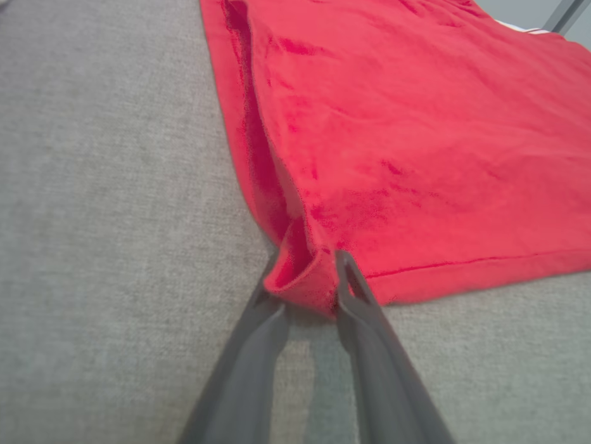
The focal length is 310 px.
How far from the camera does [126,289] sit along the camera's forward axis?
92 mm

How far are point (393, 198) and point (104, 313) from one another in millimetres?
105

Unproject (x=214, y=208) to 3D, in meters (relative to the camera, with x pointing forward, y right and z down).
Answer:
(0.110, -0.028, -0.005)

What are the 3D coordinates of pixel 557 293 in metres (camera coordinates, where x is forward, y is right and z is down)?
(0.124, 0.114, 0.031)

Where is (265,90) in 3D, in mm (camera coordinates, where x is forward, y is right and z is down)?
(139, -13, -57)

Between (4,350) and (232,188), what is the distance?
0.078 m

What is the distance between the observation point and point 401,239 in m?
0.118

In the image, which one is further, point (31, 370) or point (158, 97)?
point (158, 97)

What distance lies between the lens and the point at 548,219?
140 millimetres

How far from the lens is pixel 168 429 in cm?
8.0

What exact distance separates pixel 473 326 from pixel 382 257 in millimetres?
44

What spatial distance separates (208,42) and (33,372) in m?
0.150

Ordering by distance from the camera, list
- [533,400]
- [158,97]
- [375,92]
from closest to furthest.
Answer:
[533,400] → [158,97] → [375,92]

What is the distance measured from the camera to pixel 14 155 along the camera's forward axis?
105 mm

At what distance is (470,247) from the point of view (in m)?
0.122

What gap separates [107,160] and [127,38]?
7.5 centimetres

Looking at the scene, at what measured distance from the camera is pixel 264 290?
0.084 metres

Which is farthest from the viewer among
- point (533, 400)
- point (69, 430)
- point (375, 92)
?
point (375, 92)

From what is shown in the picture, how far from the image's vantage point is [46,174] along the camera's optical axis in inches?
4.09

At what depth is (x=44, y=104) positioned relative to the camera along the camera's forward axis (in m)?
0.118

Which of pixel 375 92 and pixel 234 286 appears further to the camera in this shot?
pixel 375 92

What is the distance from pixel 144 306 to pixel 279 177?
60 millimetres

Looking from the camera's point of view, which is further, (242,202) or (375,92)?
(375,92)
